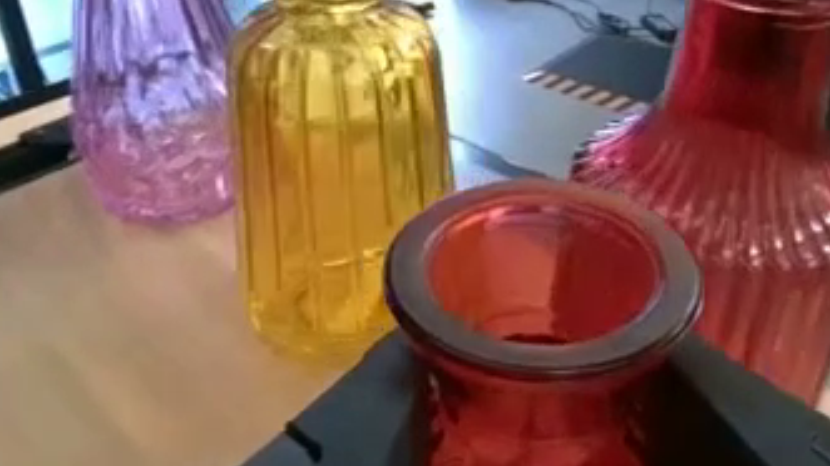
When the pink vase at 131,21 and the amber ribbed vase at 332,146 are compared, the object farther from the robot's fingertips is the pink vase.
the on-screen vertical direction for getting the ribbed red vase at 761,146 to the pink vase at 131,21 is up
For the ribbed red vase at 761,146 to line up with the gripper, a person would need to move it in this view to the left.
